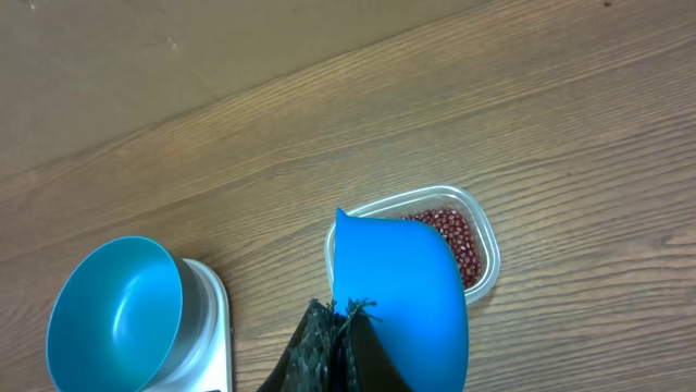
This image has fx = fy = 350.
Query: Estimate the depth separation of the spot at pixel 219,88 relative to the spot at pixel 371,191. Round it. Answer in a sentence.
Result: The gap is 0.11 metres.
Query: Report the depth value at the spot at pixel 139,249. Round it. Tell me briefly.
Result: Depth: 0.41 metres.
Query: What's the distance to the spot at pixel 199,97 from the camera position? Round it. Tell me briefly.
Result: 0.57 metres or so.
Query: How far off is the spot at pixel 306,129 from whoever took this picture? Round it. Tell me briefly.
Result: Around 0.51 metres.
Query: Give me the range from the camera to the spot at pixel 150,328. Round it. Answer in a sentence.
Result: Its depth is about 0.42 metres.
